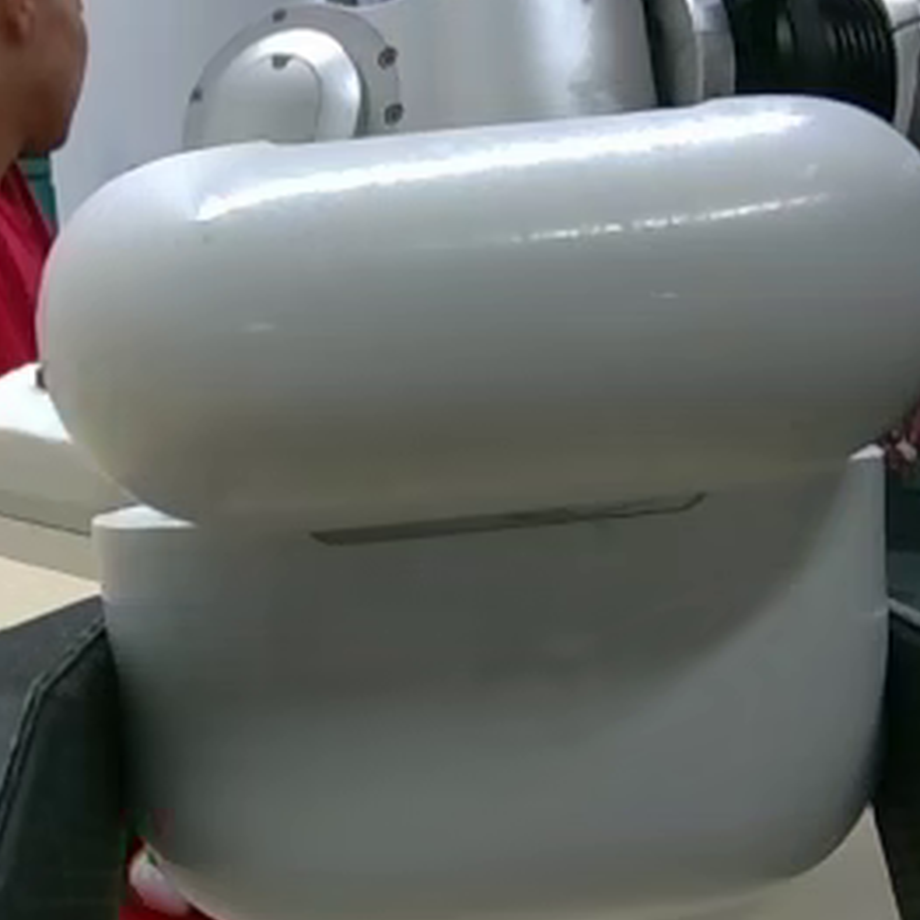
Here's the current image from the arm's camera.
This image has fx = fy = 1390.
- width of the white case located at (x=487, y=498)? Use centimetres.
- My estimate is 5.1 cm.
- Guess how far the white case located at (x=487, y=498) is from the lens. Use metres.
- About 0.080 m from the camera.
